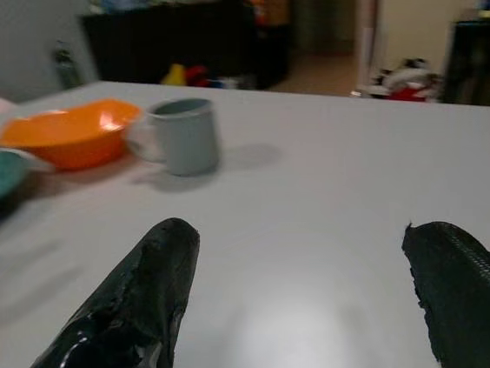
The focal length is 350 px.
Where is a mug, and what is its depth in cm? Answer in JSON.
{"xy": [175, 134], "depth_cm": 40.6}
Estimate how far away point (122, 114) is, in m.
0.547
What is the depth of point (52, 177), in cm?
46.7
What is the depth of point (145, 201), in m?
0.396
